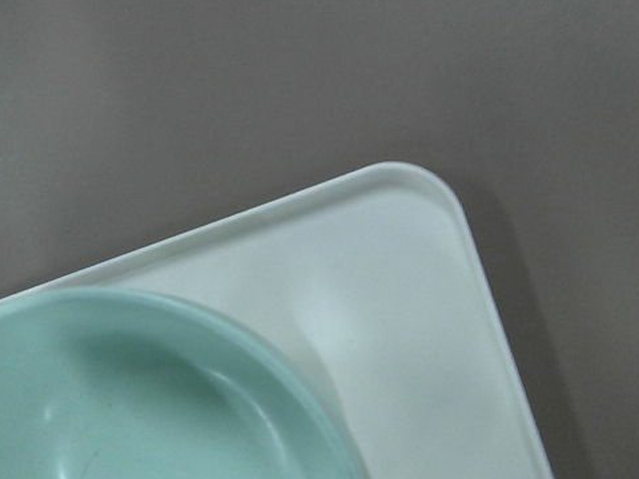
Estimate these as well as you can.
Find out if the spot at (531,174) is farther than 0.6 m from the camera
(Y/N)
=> N.
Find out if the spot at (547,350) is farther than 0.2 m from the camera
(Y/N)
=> Y.
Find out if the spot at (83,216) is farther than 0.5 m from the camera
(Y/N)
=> N.
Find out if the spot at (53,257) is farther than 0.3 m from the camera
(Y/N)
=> Y.
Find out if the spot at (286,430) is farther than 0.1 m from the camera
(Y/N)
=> Y.
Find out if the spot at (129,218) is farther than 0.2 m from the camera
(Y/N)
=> Y.
